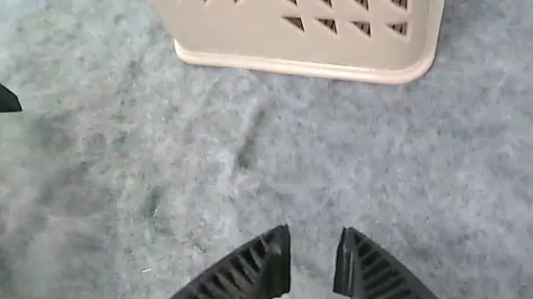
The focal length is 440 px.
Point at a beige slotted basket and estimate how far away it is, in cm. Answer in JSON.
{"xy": [336, 6], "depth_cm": 18.4}
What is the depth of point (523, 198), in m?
0.178
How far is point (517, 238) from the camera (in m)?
0.171
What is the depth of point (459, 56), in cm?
21.5
